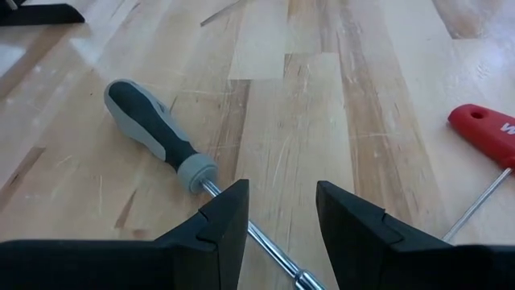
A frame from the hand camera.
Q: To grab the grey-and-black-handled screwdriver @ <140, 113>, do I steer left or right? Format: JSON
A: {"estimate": "left"}
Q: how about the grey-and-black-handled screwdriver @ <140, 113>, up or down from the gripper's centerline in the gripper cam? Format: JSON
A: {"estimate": "up"}
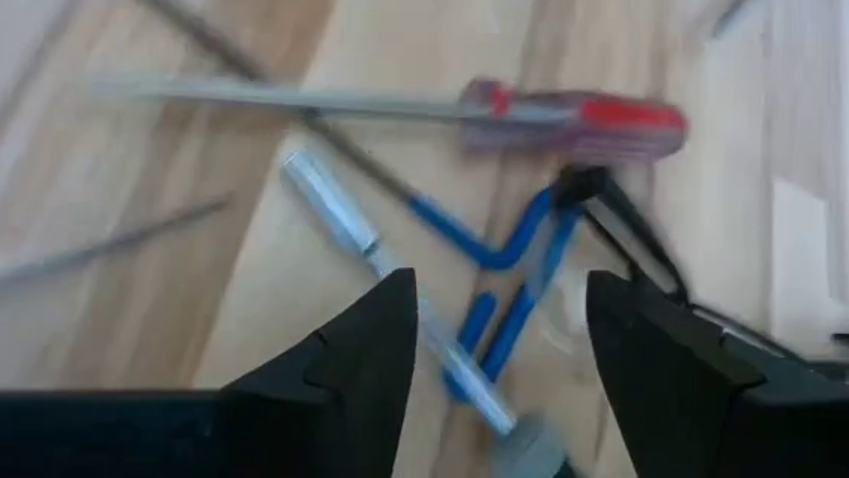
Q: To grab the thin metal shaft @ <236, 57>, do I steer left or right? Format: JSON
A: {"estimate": "left"}
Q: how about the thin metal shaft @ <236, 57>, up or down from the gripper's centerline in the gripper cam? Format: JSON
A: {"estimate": "up"}
